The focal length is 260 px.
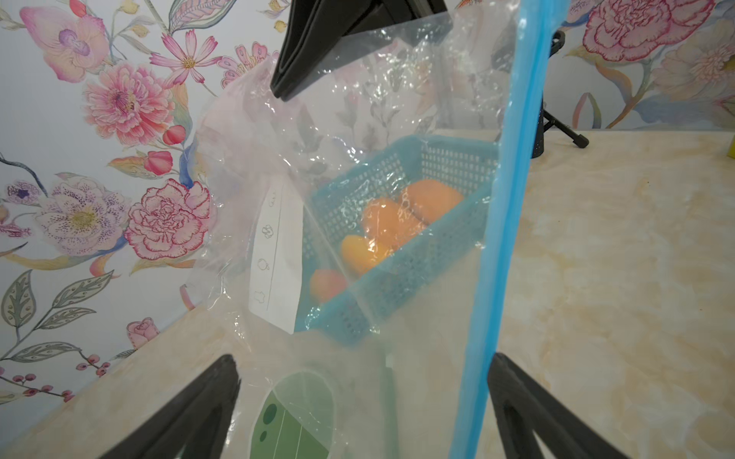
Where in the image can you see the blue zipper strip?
[500,239]

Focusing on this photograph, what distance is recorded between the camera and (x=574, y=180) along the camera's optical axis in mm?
404

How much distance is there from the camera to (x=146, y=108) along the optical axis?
16.81 inches

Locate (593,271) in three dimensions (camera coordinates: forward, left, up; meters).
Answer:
(0.288, -0.257, -0.050)

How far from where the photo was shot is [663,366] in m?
0.209

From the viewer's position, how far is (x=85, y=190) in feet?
1.344

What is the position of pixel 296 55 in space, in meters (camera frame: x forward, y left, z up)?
(0.142, 0.037, 0.087)

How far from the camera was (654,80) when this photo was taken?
45.5cm

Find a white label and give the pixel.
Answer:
[276, 254]

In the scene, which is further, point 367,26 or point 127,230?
point 127,230

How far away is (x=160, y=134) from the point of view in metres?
0.445

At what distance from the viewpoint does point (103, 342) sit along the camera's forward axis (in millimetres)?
472

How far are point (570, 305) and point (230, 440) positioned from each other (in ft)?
1.292

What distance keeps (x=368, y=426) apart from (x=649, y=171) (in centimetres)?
49.0

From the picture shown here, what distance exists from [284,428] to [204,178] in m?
0.426

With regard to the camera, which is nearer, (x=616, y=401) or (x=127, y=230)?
(x=616, y=401)

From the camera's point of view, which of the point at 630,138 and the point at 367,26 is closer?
the point at 367,26

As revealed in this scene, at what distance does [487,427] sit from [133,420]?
45.6 centimetres

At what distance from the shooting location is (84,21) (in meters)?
0.367
